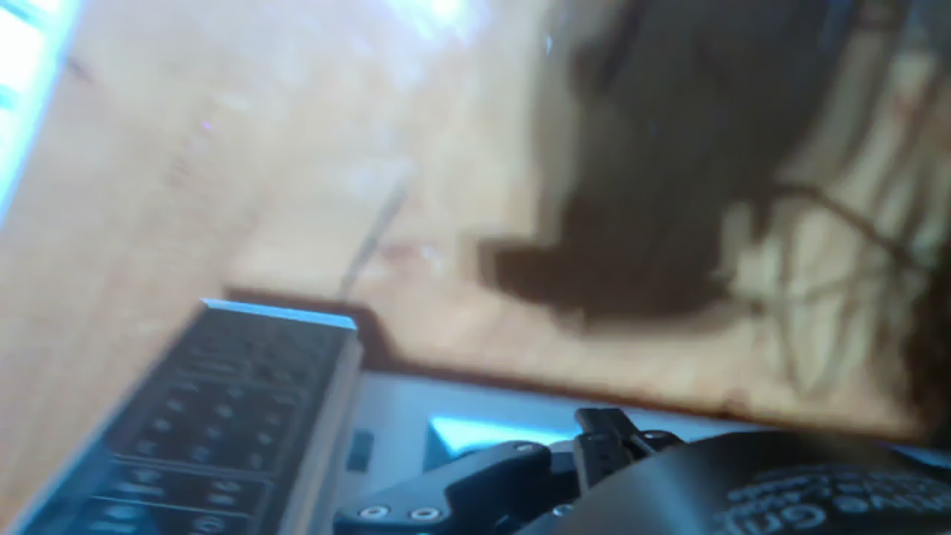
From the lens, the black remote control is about 25 cm away.
